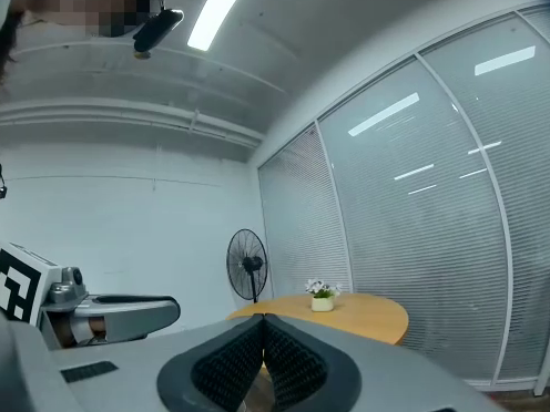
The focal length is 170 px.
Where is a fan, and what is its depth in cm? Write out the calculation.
Location: (246, 266)
Opposite edges: (227, 265), (266, 265)
Size in pixels = 266 - 227 = 39 px
True size ≈ 42.7 cm
Depth = focal length × true size / size in pixels = 170 × 42.7 / 39 = 186.1 cm
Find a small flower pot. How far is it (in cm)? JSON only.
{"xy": [321, 305], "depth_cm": 87.3}
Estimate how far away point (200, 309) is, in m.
1.741
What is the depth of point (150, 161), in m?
1.757
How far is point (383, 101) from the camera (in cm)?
95.3
